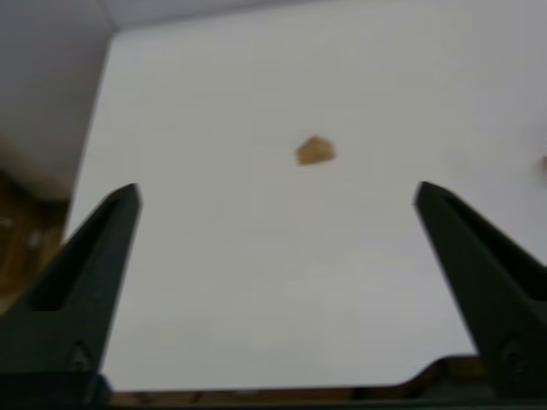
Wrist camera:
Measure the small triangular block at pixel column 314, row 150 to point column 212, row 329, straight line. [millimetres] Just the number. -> 247
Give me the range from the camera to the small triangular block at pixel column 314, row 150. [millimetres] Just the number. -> 469
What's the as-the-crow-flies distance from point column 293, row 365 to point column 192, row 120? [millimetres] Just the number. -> 358
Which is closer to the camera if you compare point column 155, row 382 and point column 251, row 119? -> point column 155, row 382
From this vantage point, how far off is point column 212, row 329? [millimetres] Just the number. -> 398
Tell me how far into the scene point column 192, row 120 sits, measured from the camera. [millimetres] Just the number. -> 535
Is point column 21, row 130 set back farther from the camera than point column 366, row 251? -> Yes.
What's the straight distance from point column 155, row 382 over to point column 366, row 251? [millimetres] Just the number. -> 270
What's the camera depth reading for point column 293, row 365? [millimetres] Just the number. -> 374
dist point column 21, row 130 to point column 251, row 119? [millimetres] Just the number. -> 724
